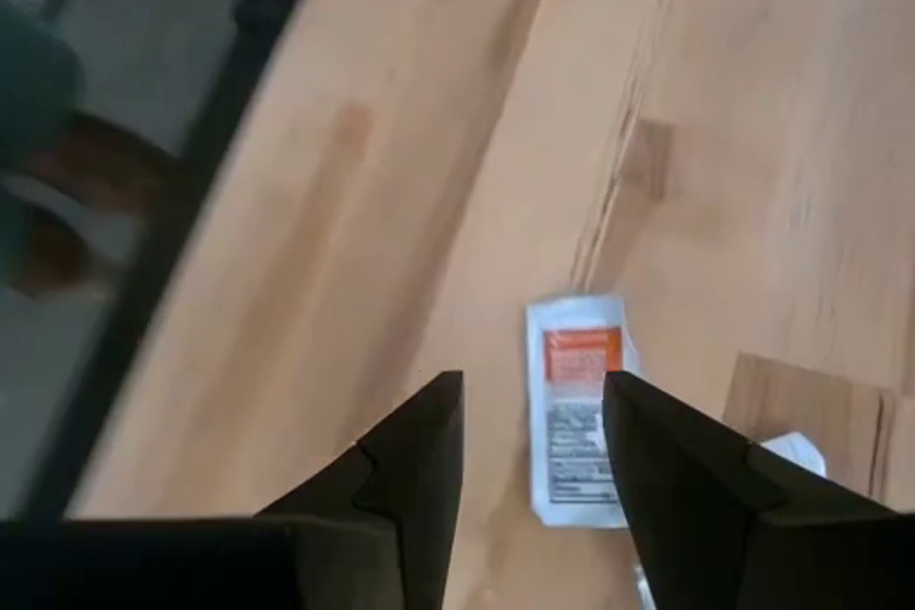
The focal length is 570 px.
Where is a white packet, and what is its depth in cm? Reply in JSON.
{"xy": [579, 346], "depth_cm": 16.0}
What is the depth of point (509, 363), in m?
0.16
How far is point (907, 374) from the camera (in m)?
0.14
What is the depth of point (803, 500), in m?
0.06
